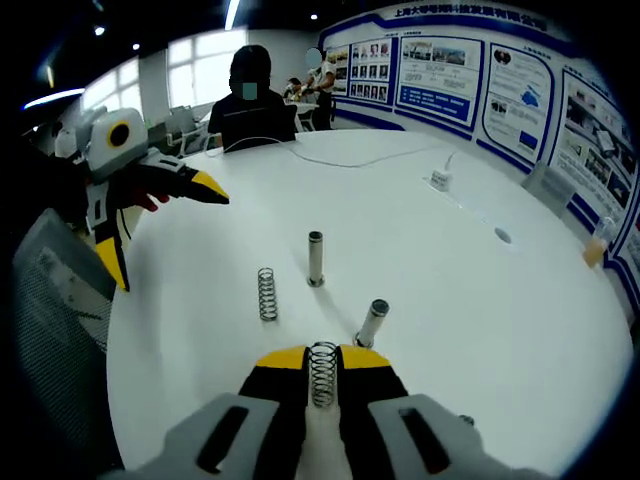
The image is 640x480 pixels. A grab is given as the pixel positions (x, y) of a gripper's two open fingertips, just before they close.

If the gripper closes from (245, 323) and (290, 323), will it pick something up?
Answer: No

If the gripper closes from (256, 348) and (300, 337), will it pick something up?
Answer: No

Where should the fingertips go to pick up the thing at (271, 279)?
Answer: [[249, 298], [286, 293]]

